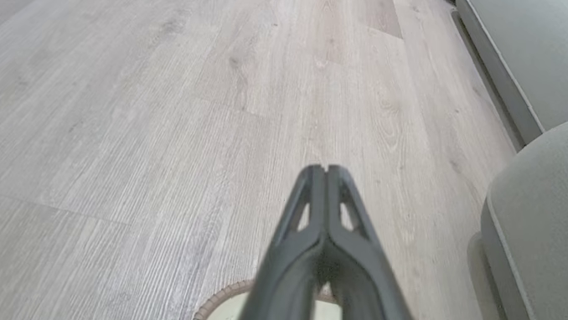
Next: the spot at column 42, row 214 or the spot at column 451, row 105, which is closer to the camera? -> The spot at column 42, row 214
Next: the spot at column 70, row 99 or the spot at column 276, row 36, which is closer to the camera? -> The spot at column 70, row 99
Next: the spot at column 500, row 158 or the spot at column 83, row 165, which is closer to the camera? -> The spot at column 83, row 165
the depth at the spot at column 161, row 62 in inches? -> Roughly 34.3 inches
